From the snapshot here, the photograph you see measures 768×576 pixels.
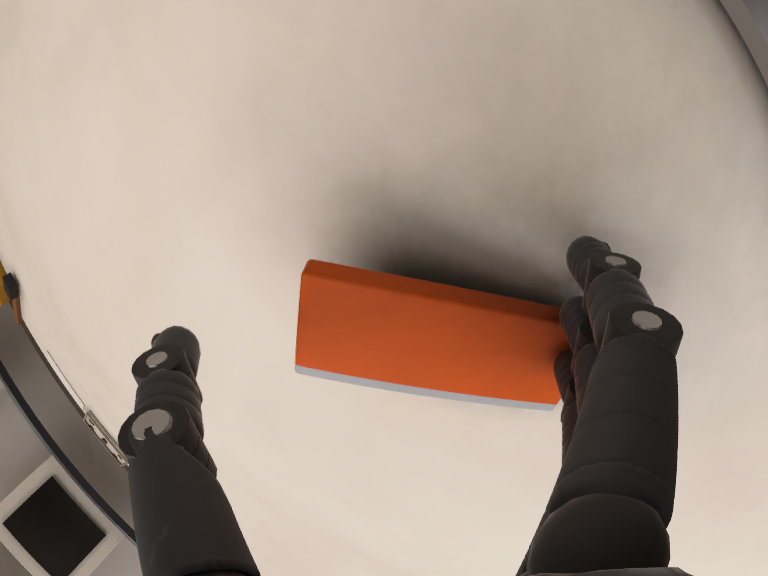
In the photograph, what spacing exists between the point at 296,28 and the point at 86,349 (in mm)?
516

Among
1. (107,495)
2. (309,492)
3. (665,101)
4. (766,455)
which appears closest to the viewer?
(665,101)

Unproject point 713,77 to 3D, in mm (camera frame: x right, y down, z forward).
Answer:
(116, -74, 89)

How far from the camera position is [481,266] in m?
0.161

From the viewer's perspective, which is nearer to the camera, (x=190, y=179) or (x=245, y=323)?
(x=190, y=179)

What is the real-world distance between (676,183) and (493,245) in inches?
3.11

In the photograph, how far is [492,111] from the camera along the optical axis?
131 millimetres

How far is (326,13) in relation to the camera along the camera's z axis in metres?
0.134

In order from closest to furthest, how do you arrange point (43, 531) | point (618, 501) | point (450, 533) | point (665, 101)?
1. point (618, 501)
2. point (665, 101)
3. point (450, 533)
4. point (43, 531)

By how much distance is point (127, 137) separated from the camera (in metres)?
0.213

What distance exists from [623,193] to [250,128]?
168 millimetres

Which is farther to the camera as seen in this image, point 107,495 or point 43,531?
point 107,495

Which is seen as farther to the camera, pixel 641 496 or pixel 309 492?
pixel 309 492

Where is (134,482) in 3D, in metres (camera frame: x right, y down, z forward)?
(-0.055, 0.043, 0.067)

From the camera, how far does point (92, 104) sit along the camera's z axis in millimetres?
215

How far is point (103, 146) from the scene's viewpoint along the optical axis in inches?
8.99

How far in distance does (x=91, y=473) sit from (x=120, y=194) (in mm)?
1138

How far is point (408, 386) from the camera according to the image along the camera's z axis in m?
0.159

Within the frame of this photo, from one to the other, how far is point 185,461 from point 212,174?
16.8cm

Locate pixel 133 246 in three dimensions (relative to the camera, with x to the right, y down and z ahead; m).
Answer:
(-0.196, -0.032, 0.262)

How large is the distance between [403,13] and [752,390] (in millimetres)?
233

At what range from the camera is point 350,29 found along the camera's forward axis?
13.5cm

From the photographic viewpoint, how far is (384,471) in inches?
10.15
